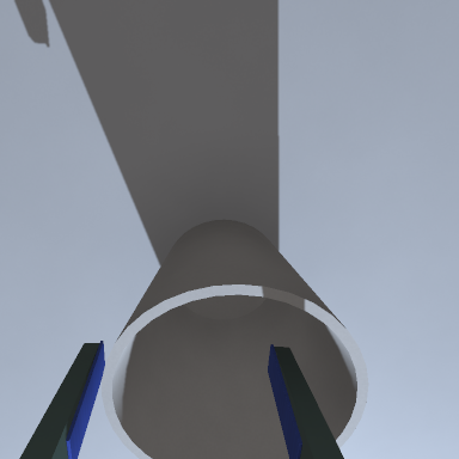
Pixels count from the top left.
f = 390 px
* **TCP lateral offset to the cup (mm):** right by 15
* **wrist-cam fingertip alignment to point [112, 14] (mm):** left by 27 and up by 107
* **claw alignment to point [215, 165] (mm):** right by 12 and up by 52
